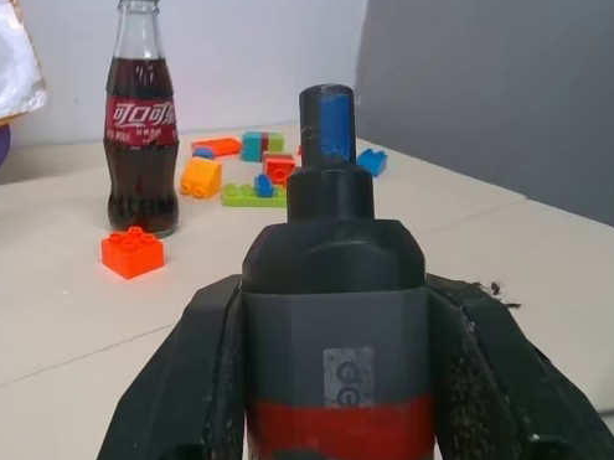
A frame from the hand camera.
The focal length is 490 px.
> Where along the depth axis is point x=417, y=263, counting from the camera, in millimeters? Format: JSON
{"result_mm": 84}
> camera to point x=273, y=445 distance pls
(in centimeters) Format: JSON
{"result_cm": 8.1}
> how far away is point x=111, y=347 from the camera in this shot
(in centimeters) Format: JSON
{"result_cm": 27.3}
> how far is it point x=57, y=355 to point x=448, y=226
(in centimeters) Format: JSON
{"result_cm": 37.3}
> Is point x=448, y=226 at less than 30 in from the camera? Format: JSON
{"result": true}
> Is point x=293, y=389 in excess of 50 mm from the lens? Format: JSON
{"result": true}
